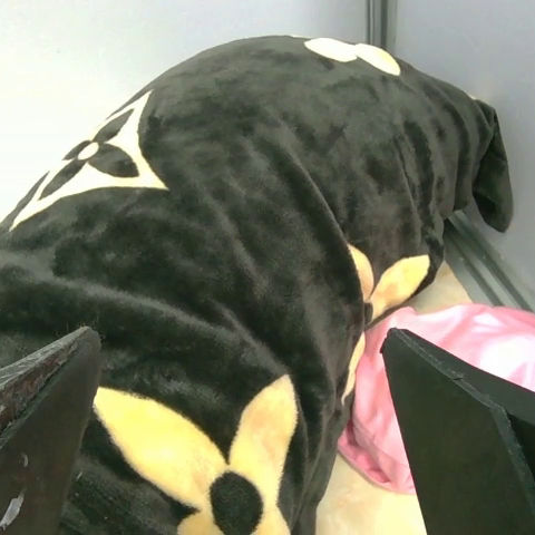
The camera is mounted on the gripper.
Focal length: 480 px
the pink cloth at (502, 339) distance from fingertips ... 24.2 cm
